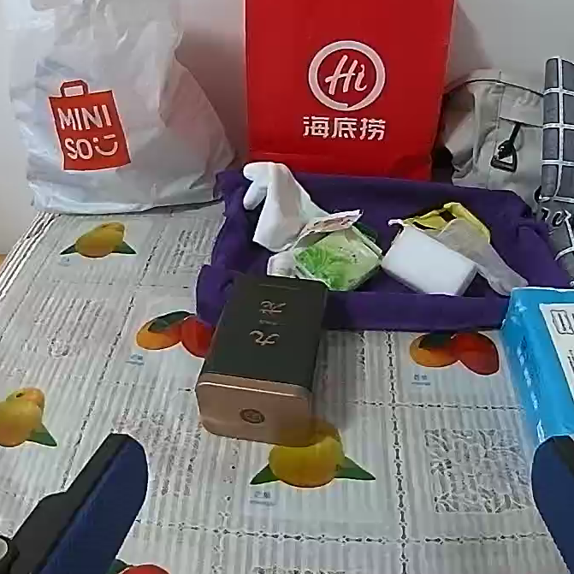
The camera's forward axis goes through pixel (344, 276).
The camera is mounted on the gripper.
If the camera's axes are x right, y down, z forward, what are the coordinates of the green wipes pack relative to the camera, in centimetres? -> (-0.3, -3.4, 48.5)
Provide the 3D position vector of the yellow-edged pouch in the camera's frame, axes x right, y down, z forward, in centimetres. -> (12.9, -7.2, 55.8)
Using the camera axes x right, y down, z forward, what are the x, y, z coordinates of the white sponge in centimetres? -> (8.4, -3.1, 49.3)
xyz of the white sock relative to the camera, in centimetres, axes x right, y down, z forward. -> (-6.3, -8.7, 51.5)
